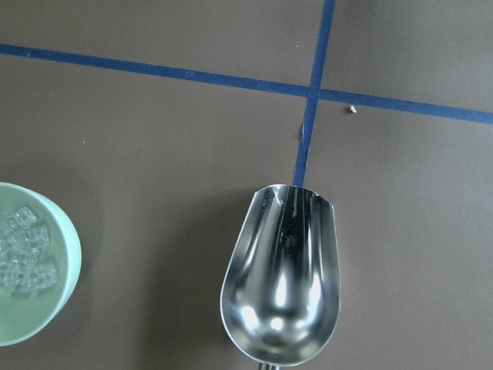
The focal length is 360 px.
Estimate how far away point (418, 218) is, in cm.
32.3
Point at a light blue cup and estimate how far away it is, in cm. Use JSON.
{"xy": [26, 314], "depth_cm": 33.6}
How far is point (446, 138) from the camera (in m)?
0.32
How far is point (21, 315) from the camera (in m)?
0.34
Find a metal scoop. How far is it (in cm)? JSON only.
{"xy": [281, 289], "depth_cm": 30.2}
